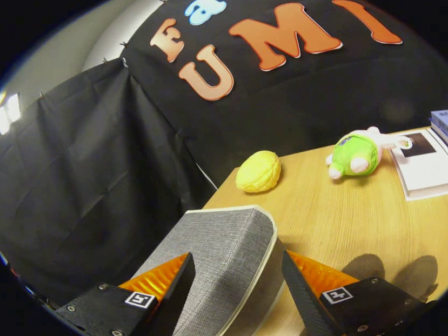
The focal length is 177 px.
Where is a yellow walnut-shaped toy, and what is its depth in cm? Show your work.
Pixel: (259, 170)
Endpoints: (237, 172), (281, 172)
Size in pixels = 281 - 237 = 44 px
True size: about 14.8 cm
Depth = focal length * true size / size in pixels = 177 * 14.8 / 44 = 59.5 cm
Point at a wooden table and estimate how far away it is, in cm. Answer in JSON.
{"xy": [372, 234], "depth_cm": 25.0}
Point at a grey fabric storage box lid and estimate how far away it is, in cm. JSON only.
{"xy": [226, 261], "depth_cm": 19.4}
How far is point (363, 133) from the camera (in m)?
0.334
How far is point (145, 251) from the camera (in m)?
0.862
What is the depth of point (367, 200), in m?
0.321
